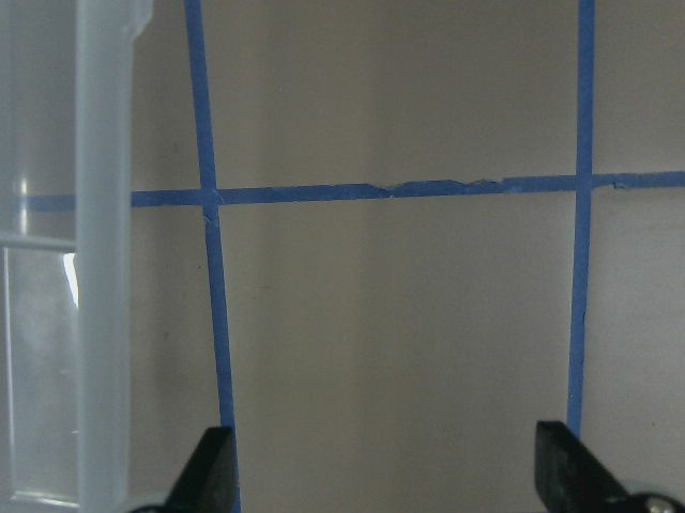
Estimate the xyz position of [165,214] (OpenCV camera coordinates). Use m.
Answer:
(-0.114, -0.028, 0.318)

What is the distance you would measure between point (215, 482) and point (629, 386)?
31.1 cm

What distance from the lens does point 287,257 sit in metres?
0.32

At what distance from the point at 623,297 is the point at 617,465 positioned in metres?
0.12

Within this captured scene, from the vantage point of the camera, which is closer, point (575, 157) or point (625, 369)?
point (575, 157)

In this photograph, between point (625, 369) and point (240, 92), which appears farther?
point (625, 369)

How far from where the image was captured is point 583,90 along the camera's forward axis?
304 millimetres

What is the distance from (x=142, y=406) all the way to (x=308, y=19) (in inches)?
10.84

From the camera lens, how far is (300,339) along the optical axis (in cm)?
33.2

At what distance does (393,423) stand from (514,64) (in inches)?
9.67

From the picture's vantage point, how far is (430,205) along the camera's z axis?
316 mm

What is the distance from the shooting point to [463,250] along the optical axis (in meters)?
0.32

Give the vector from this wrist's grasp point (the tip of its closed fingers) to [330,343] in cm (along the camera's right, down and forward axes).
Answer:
(-2.1, -0.1, 17.2)

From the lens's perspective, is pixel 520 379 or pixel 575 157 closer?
pixel 575 157

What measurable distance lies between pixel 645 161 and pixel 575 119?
0.05 m

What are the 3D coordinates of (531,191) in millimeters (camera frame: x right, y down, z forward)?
(119, -42, 314)

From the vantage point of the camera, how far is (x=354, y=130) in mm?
309

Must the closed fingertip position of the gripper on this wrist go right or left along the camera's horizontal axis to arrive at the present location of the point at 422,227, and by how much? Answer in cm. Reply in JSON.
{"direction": "right", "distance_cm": 3.8}

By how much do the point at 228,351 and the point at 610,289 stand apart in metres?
0.26

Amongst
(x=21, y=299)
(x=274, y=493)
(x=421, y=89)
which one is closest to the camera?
(x=421, y=89)

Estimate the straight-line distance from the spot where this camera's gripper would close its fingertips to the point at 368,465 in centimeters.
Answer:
20.7

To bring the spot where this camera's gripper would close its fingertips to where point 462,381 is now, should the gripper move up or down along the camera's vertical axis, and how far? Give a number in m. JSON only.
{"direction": "down", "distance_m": 0.025}

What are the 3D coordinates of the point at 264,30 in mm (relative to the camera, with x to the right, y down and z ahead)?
(-48, -137, 298)

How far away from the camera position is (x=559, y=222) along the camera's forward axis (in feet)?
1.04

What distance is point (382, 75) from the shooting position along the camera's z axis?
0.30m

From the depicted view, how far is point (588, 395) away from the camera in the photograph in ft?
1.11

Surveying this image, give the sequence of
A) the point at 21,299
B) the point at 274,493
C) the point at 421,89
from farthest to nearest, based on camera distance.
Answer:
the point at 274,493, the point at 21,299, the point at 421,89
